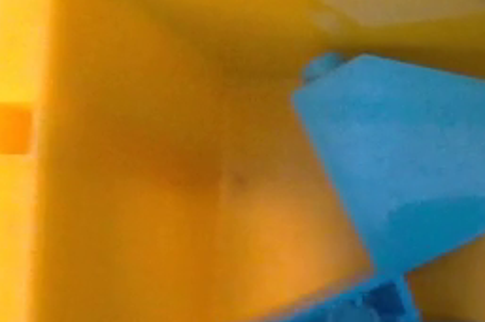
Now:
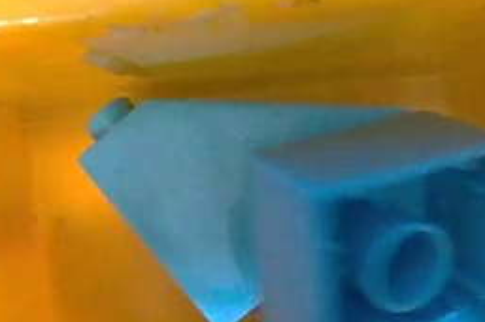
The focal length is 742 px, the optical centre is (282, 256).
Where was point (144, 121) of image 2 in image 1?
[356, 72]
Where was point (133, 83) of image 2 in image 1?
[346, 43]
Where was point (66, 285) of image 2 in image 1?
[236, 238]
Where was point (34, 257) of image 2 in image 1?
[212, 206]
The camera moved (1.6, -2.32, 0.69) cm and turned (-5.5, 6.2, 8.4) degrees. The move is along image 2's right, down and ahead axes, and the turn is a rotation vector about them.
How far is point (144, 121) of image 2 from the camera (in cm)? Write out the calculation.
Same point in image 1: (356, 72)
Lens distortion: small
With the camera's turn undone = (356, 72) rotated by (5.5, -6.2, -8.4) degrees = (243, -8)
Shift in y = -8 - 121 = -129 px
Pixels from centre = -8 - 256 = -264 px
Depth = (focal length * move down - pixels from centre * move ahead) / shift = (742 * (-2.32) - (-264) * 0.69) / (-129) = (-1721.44 - (-182.16)) / (-129) = -1539.28 / (-129) = 11.9 cm
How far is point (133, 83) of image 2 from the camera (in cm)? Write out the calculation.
Same point in image 1: (346, 43)
Lens distortion: small
With the camera's turn undone = (346, 43) rotated by (5.5, -6.2, -8.4) degrees = (228, -37)
Shift in y = -37 - 83 = -120 px
Pixels from centre = -37 - 256 = -293 px
Depth = (focal length * move down - pixels from centre * move ahead) / shift = (742 * (-2.32) - (-293) * 0.69) / (-120) = (-1721.44 - (-202.17)) / (-120) = -1519.27 / (-120) = 12.7 cm
